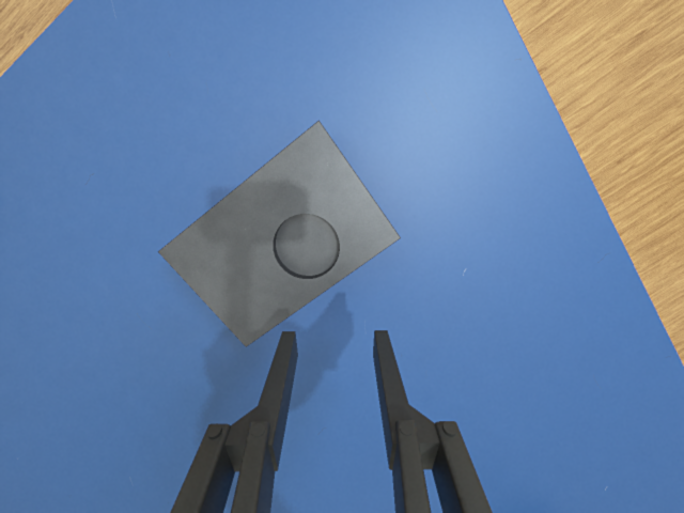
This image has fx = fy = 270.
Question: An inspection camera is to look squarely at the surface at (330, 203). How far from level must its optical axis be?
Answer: 90°

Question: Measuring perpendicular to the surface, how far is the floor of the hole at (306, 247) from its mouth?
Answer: 7 mm

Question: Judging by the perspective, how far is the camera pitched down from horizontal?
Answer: 76°

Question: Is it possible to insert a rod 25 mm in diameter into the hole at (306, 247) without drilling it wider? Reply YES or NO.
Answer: YES

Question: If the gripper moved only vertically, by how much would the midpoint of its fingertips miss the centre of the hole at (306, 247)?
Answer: 48 mm

